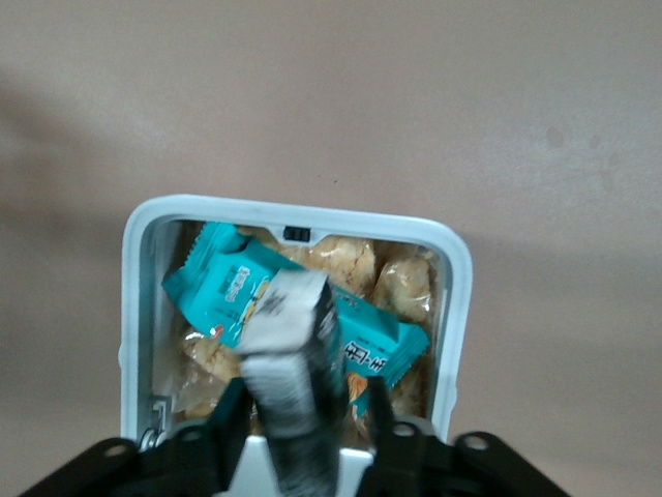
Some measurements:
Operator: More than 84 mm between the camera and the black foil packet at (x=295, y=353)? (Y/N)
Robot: Y
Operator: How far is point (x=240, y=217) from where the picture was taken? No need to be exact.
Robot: Approximately 172 mm.
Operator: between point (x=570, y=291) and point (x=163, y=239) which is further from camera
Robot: Point (x=570, y=291).
